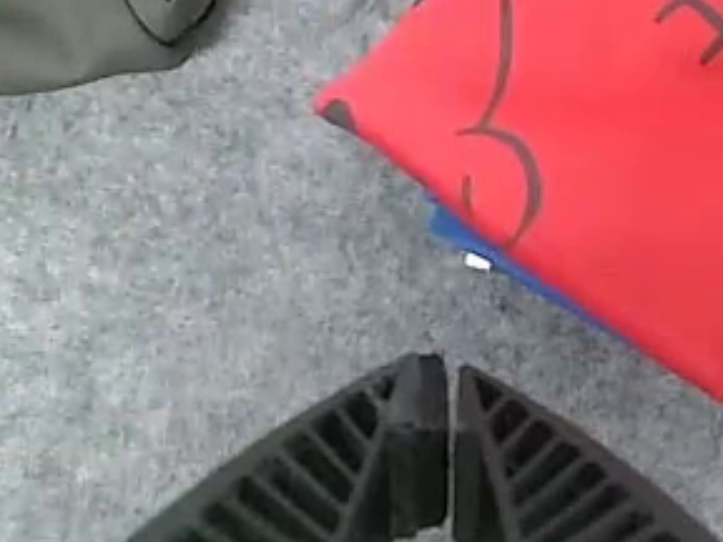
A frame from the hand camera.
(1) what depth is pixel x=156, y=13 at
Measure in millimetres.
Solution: roughly 278 mm
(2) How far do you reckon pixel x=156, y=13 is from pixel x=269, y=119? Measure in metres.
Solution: roughly 0.036 m
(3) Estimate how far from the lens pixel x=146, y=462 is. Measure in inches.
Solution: roughly 11.1 in
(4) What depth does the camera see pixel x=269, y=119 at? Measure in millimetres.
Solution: roughly 280 mm
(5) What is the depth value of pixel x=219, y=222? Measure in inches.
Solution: roughly 11.1 in
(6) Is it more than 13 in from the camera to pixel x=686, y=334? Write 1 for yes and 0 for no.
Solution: 0
